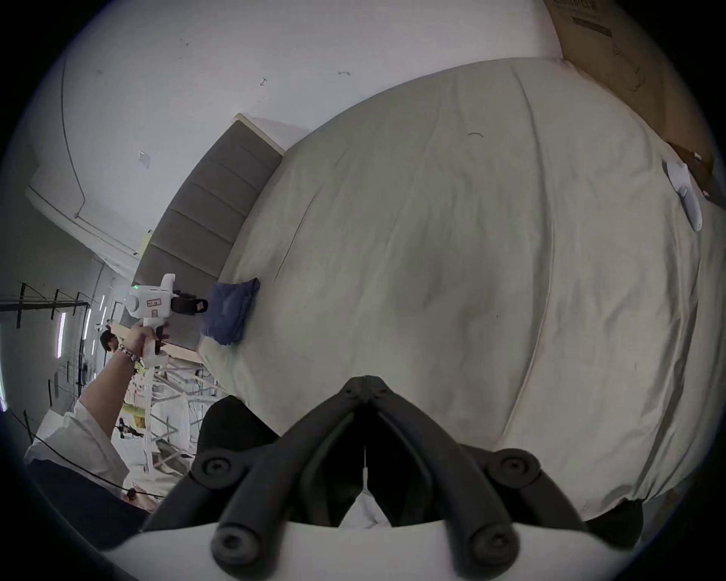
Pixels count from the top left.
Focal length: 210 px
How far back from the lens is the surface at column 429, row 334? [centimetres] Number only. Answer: 22.6
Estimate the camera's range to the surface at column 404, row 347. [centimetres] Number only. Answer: 23.7
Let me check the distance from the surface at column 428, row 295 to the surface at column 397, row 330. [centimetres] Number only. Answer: 5.5
